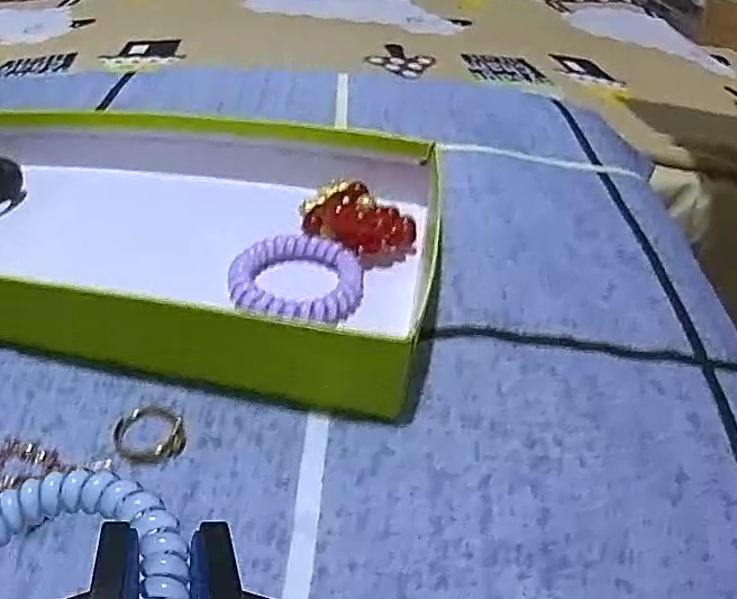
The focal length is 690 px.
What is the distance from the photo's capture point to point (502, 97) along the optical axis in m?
0.474

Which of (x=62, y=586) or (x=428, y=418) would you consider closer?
(x=62, y=586)

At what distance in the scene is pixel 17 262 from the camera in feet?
0.882

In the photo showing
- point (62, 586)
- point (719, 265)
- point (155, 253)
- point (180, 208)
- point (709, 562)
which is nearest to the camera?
point (62, 586)

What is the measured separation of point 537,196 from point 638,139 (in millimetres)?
349

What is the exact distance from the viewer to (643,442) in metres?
0.223

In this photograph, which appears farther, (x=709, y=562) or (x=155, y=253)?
(x=155, y=253)

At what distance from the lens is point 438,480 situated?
0.202 m

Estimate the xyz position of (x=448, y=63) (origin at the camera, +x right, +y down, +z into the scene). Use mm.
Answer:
(105, -270, 773)

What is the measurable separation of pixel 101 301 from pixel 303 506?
9.0 centimetres

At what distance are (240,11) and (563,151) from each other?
0.682 m

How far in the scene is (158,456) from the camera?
19.5 centimetres

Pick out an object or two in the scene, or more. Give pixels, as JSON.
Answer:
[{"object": "lilac coil band", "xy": [298, 278]}, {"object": "pale blue coil band", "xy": [39, 517]}, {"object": "gold ring", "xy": [148, 433]}]

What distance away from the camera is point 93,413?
206 millimetres

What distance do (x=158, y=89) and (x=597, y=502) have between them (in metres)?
0.384

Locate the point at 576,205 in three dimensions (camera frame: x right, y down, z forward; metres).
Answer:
(0.112, -0.050, 0.353)

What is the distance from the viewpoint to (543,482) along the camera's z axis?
0.205 m

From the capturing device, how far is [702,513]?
0.201 metres
